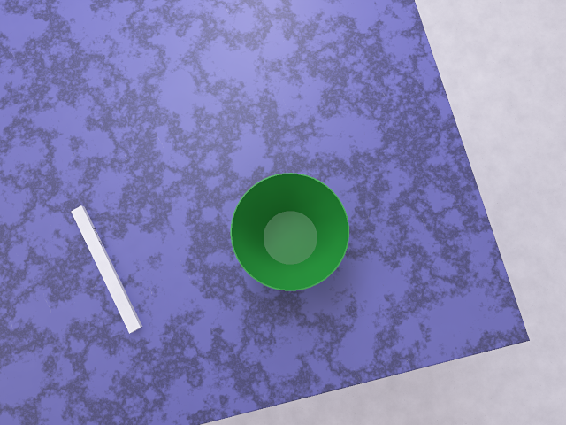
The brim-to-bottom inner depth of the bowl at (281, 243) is 81 mm.
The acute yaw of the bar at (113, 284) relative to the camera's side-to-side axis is 61 deg.
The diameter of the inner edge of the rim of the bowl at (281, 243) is 169 mm.
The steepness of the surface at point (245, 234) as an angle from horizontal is 63 deg.
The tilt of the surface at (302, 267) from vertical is 30 deg.
